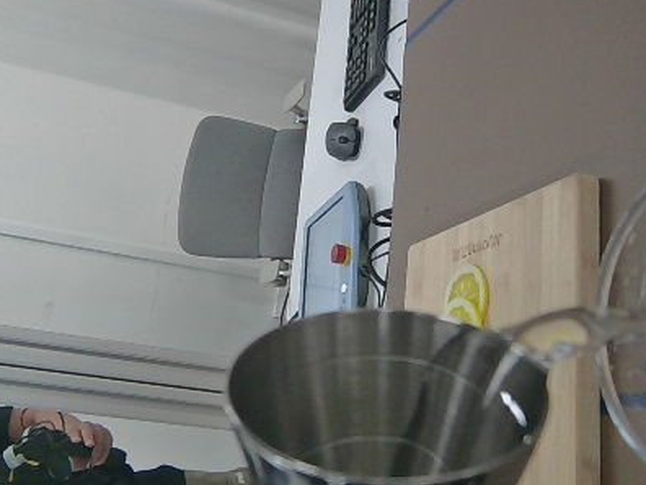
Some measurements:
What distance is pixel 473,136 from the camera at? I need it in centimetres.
64.9cm
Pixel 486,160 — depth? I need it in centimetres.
62.1cm
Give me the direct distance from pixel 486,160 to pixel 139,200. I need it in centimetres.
216.6cm
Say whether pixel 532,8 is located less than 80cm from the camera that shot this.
yes
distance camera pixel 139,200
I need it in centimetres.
264.1cm
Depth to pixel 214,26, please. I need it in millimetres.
2672mm
